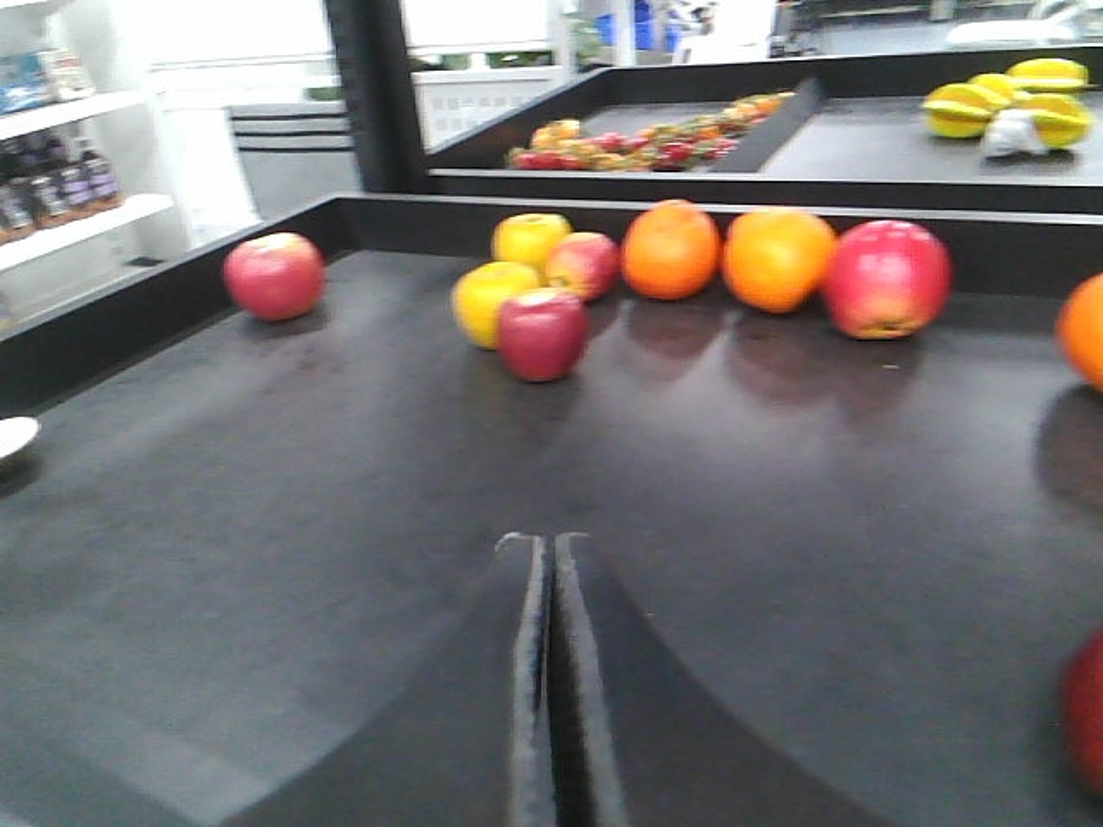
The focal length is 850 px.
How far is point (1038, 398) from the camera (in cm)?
62.2
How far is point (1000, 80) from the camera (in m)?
1.257
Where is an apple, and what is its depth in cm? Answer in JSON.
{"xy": [890, 274], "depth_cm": 68.0}
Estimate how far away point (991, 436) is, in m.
0.585
